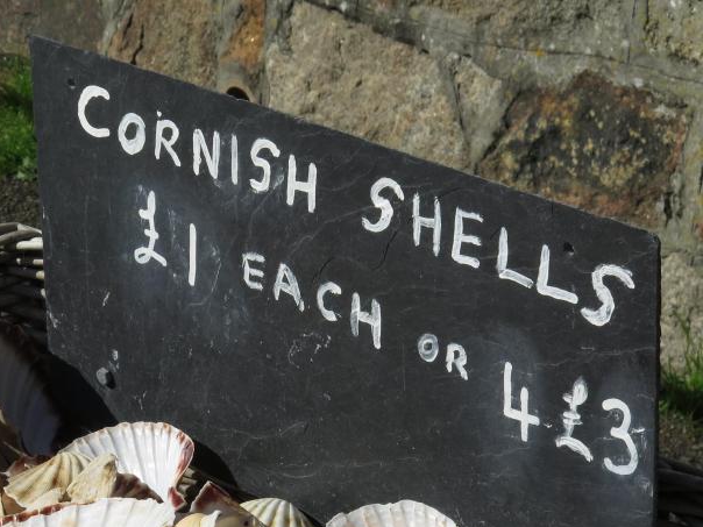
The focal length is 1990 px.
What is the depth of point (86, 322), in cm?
109.7
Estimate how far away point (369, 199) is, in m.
0.921
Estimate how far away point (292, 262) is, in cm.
96.8
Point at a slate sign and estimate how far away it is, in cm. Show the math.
Location: (362, 333)
Edges: (36, 123), (651, 510)
Size in the image = √((651 − 36)² + (510 − 123)²) = 727 px
Physical size ≈ 34.5 cm
Distance = focal length × physical size / size in the image = 1990 × 34.5 / 727 = 94.4 cm
